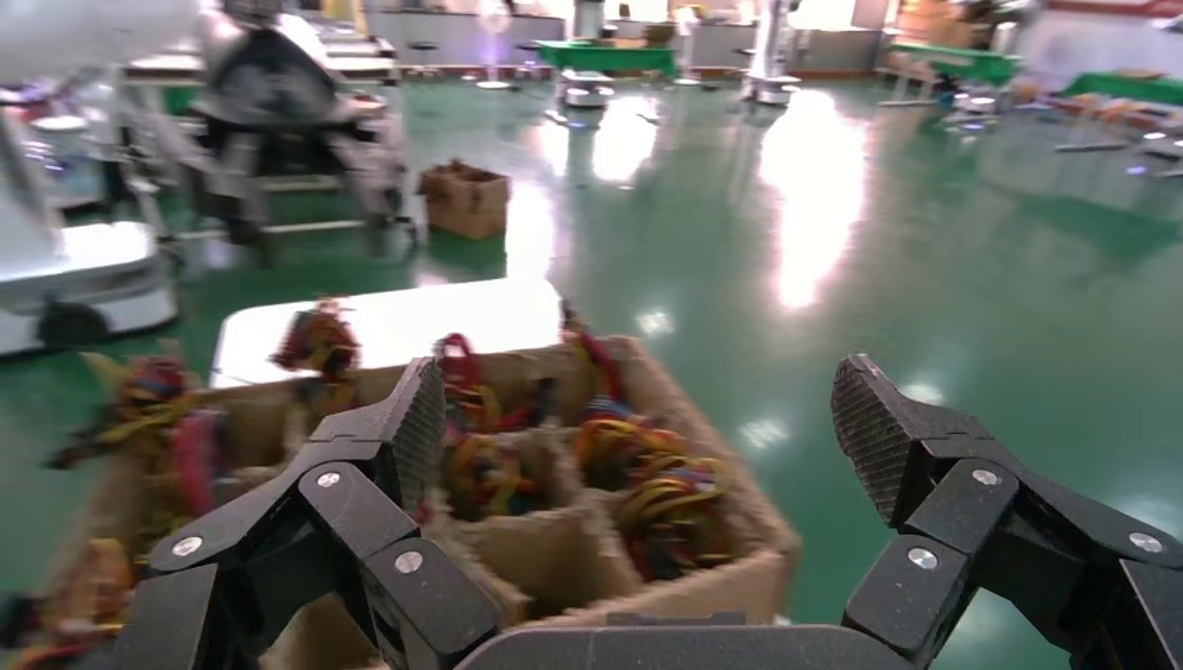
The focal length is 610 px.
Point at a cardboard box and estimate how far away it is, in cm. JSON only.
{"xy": [462, 189], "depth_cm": 284.5}
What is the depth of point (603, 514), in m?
0.401
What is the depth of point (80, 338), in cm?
205.3
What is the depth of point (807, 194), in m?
4.057
